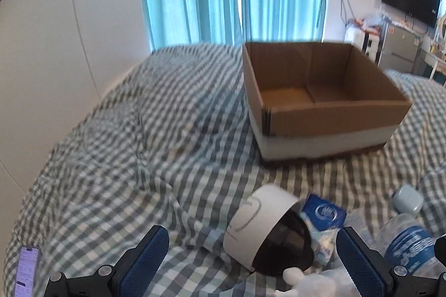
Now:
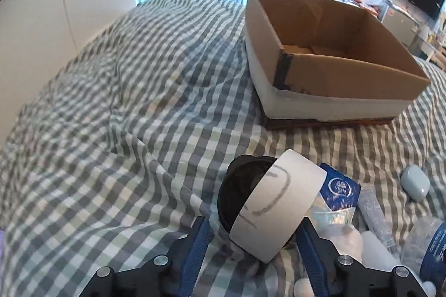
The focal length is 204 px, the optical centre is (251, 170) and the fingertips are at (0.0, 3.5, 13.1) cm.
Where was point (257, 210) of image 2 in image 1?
[237, 228]
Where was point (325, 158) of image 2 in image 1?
[315, 189]
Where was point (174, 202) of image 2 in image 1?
[183, 228]
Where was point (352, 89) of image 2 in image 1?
[331, 128]
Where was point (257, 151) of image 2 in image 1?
[255, 187]
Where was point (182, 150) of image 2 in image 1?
[195, 187]
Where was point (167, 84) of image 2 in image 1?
[183, 134]
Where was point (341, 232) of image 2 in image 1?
[326, 248]
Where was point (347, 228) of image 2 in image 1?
[331, 245]
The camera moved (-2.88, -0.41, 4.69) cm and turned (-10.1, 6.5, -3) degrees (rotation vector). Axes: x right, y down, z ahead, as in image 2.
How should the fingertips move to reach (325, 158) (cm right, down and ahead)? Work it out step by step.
Same point in image 1: (315, 189)
Lens distortion: small
Corrected for the turn = (315, 189) rotated by (10.1, -6.5, 3) degrees = (290, 156)
Disparity in x = 290 - 325 = -35 px
Pixels from centre = 290 - 251 = 39 px
Depth = (focal length * move right - pixels from centre * move ahead) / disparity = (204 * (-2.88) - 39 * 4.69) / (-35) = (-587.52 - 182.91) / (-35) = -770.43 / (-35) = 22.0 cm
Right of the camera: about 8.3 cm
Down from the camera: about -1.4 cm
Offset = (right, down, depth) - fingertips = (8.3, -1.4, 22.0) - (0.0, 3.5, 13.1) = (8.3, -4.9, 8.9) cm
Between the fingers? no
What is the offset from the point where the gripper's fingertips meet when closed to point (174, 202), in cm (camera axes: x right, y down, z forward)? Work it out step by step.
Same point in image 1: (183, 228)
Lens distortion: too large to triangulate
Depth: about 14.9 cm
Right of the camera: about -6.0 cm
Down from the camera: about 2.5 cm
Offset = (right, down, depth) - fingertips = (-6.0, 2.5, 14.9) - (0.0, 3.5, 13.1) = (-6.0, -1.0, 1.8) cm
Between the fingers? no
